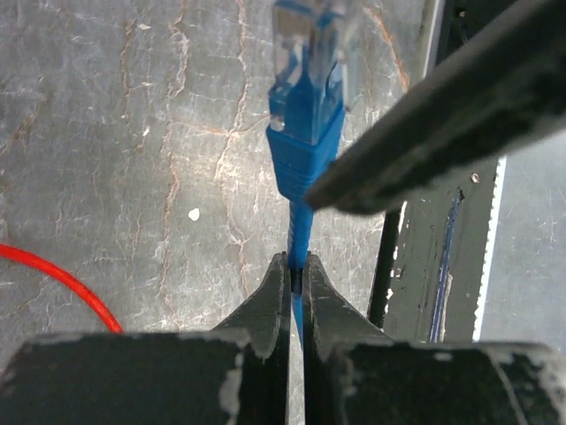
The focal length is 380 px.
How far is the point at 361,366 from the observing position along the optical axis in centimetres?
3.2

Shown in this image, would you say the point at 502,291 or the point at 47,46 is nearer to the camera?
the point at 47,46

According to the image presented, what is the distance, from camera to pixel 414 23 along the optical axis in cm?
31.9

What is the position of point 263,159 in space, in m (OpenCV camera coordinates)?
(-0.012, -0.035, 0.258)

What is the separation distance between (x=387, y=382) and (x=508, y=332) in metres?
0.43

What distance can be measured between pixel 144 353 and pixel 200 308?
0.22 meters

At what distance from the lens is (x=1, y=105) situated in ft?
0.64

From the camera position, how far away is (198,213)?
23.9cm

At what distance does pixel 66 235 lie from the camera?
0.681 ft

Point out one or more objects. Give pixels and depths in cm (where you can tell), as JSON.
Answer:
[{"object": "blue cable", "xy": [302, 142]}, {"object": "plug", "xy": [307, 36], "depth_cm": 5.5}]

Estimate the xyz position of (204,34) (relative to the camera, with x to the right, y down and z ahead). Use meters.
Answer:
(-0.048, -0.109, 0.238)

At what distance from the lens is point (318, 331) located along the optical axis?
7.5cm

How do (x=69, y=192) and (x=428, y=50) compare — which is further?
(x=428, y=50)

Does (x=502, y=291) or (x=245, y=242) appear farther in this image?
(x=502, y=291)

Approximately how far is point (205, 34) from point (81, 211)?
0.13m

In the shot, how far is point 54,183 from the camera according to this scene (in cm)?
20.4

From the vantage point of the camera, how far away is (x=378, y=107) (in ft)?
0.99

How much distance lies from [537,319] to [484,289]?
0.346 ft
